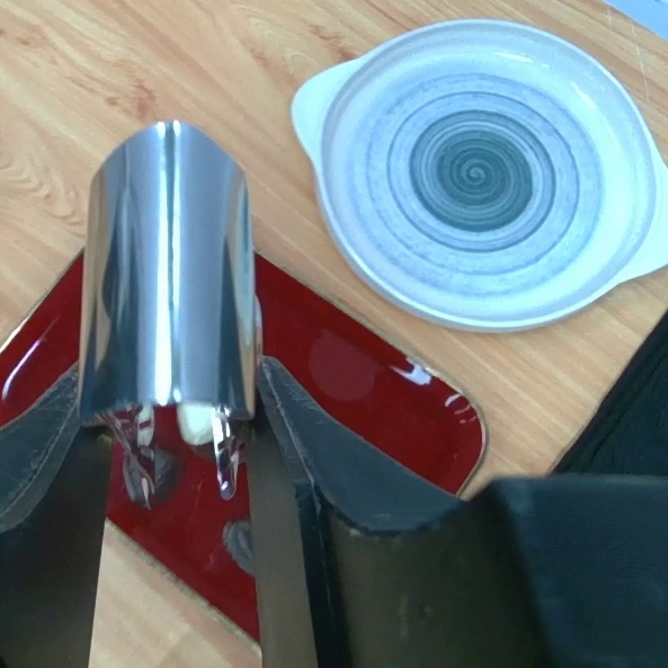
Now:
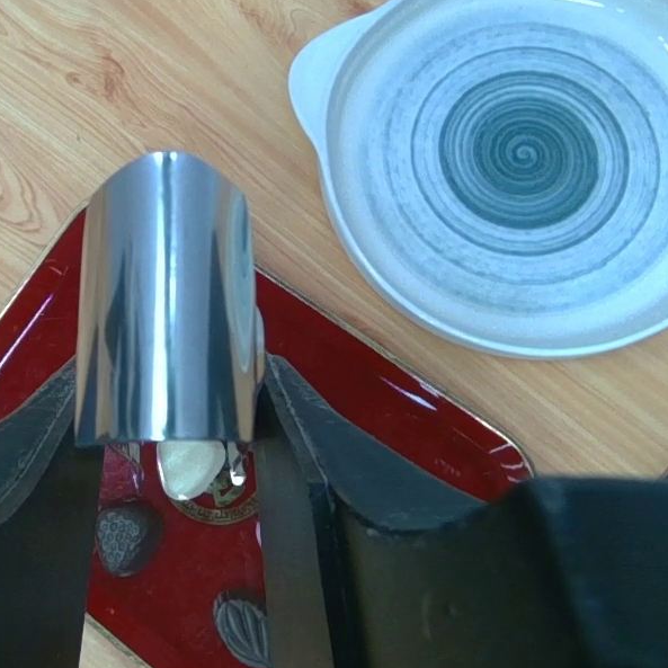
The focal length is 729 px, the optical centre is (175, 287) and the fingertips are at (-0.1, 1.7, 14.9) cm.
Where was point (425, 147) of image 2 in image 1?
[398, 165]
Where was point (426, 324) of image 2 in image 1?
[398, 302]
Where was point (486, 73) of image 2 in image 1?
[446, 111]
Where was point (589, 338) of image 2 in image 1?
[524, 316]
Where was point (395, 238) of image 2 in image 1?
[374, 236]
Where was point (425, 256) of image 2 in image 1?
[397, 251]
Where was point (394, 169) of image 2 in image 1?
[374, 182]
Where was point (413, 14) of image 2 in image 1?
[390, 62]
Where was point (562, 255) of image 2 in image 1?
[505, 252]
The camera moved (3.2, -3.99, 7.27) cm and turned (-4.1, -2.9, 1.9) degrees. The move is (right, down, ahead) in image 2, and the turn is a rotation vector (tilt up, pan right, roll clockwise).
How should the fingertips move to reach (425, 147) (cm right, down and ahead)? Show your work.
Same point in image 1: (398, 165)
Lens distortion: small
With the camera's turn undone = (398, 165) rotated by (4.1, 2.9, -1.9) degrees = (438, 100)
Parallax in y = 100 - 147 = -47 px
Pixels from centre = 100 - 287 = -187 px
Depth = (focal length × move down - pixels from centre × move ahead) / parallax = (729 × (-3.99) - (-187) × 7.27) / (-47) = (-2908.71 - (-1359.49)) / (-47) = -1549.22 / (-47) = 33.0 cm
Right of the camera = (x - centre x) × depth / focal length = (425 - 175) × 33.0 / 729 = 11.3 cm
Down from the camera = (y - centre y) × depth / focal length = (147 - 287) × 33.0 / 729 = -6.3 cm
Offset = (right, down, depth) - fingertips = (11.3, -6.3, 33.0) - (-0.1, 1.7, 14.9) = (11.4, -8.0, 18.1) cm
Is that point where the fingertips would close? no
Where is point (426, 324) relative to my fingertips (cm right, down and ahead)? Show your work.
Same point in image 1: (398, 302)
Lens distortion: small
With the camera's turn undone = (398, 302) rotated by (4.1, 2.9, -1.9) degrees = (439, 241)
Parallax in y = 241 - 324 = -83 px
Pixels from centre = 241 - 287 = -46 px
Depth = (focal length × move down - pixels from centre × move ahead) / parallax = (729 × (-3.99) - (-46) × 7.27) / (-83) = (-2908.71 - (-334.42)) / (-83) = -2574.29 / (-83) = 31.0 cm
Right of the camera = (x - centre x) × depth / focal length = (426 - 175) × 31.0 / 729 = 10.7 cm
Down from the camera = (y - centre y) × depth / focal length = (324 - 287) × 31.0 / 729 = 1.6 cm
Offset = (right, down, depth) - fingertips = (10.7, 1.6, 31.0) - (-0.1, 1.7, 14.9) = (10.8, -0.1, 16.1) cm
Is that point where the fingertips would close? no
